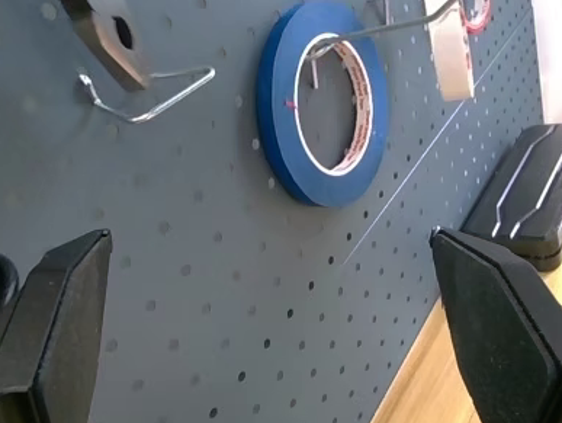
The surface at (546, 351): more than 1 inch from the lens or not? Yes
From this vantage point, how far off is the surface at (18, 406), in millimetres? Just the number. 77
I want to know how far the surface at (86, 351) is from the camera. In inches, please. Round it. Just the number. 4
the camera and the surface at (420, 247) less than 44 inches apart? Yes
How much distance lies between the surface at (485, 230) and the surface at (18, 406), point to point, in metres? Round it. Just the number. 0.50
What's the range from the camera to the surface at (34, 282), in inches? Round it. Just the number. 4
